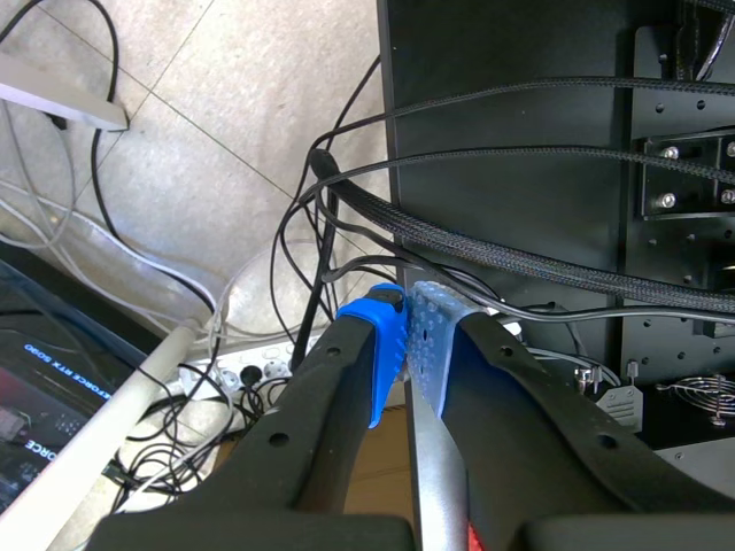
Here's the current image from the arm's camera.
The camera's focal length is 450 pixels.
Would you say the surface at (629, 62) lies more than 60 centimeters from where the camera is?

no

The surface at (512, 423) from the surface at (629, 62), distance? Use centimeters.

31.6 centimeters

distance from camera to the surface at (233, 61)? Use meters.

0.775 meters

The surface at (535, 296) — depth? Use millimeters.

323 millimeters

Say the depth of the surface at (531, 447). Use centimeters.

7.5 centimeters

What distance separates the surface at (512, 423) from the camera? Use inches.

3.2 inches

